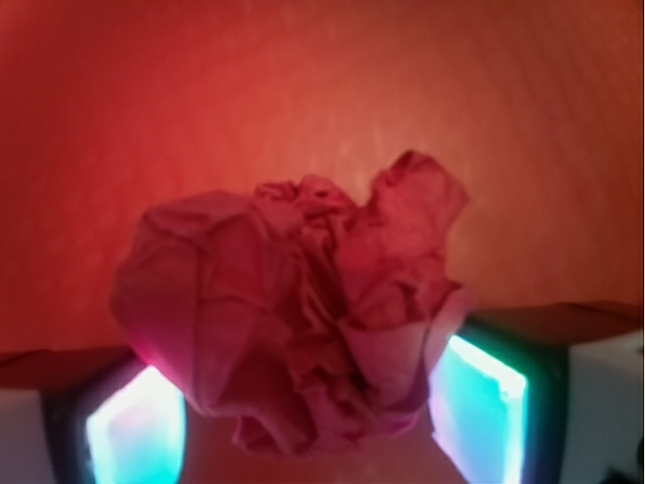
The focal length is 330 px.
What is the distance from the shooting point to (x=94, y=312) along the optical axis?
85 mm

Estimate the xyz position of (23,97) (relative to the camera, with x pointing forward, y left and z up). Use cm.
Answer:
(8.7, 8.2, 4.3)

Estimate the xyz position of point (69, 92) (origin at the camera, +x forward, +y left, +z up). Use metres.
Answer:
(0.086, 0.066, 0.043)

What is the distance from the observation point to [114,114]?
3.38 inches

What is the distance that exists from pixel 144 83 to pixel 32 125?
35mm

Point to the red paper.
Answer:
[302, 301]

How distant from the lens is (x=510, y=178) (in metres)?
0.082

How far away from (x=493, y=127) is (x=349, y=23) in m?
0.046

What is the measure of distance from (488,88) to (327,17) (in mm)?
46

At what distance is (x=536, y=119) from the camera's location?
8.2 cm

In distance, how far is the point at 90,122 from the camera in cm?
8.6

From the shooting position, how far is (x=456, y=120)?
0.271 feet

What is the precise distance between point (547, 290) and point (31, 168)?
14.2cm

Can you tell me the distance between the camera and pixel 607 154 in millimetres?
81

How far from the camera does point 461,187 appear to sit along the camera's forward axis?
0.082 meters
